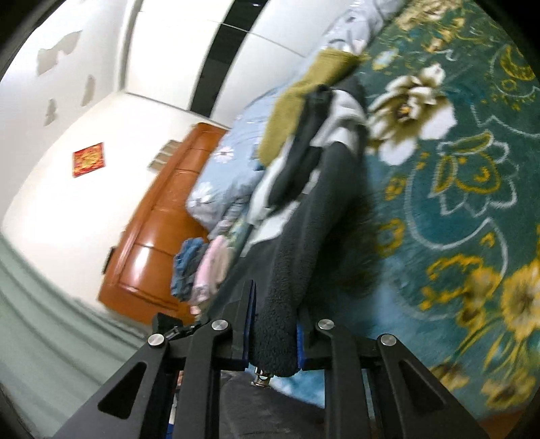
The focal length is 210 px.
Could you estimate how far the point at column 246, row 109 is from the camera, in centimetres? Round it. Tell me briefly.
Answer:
148 centimeters, roughly.
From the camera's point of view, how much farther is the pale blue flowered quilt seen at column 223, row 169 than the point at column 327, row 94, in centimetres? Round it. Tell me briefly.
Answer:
90 centimeters more distance.
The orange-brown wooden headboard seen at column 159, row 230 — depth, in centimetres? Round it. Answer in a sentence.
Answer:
It's 116 centimeters away.
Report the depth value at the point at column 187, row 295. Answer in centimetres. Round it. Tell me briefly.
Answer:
Approximately 76 centimeters.
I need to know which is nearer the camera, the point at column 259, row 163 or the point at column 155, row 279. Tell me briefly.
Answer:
The point at column 259, row 163, it seems.
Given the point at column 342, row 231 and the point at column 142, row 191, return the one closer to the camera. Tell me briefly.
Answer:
Going with the point at column 342, row 231.
